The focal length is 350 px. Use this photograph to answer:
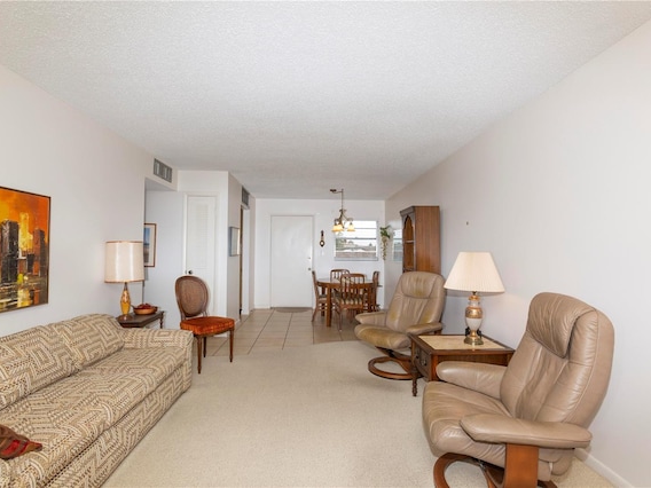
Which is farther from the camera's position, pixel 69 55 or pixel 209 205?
pixel 209 205

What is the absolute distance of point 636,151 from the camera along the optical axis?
1789 mm

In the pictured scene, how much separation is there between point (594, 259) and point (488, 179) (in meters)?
1.42

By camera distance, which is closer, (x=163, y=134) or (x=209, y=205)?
(x=163, y=134)

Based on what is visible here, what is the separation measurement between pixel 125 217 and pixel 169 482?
8.67 feet

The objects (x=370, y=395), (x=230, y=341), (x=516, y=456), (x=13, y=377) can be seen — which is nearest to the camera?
(x=516, y=456)

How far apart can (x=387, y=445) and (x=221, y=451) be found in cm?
108

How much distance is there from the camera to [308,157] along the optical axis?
4264 millimetres

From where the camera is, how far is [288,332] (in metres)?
5.43

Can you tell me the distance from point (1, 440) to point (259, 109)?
247cm

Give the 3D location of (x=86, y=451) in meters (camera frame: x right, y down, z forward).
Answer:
(-1.20, 1.04, 1.78)

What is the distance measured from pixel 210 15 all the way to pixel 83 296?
2.53m

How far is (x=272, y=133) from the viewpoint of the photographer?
340cm

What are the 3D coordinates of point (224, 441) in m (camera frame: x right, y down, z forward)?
(-0.68, 1.33, 2.37)

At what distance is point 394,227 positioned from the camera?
21.8ft

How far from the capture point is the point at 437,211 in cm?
440

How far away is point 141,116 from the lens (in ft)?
9.92

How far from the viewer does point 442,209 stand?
172 inches

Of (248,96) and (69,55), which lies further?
(248,96)

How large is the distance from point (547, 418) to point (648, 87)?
5.61 feet

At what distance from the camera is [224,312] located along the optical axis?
199 inches

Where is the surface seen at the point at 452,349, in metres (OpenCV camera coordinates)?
(0.96, 0.80, 2.65)

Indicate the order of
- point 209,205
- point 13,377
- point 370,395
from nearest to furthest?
point 13,377, point 370,395, point 209,205
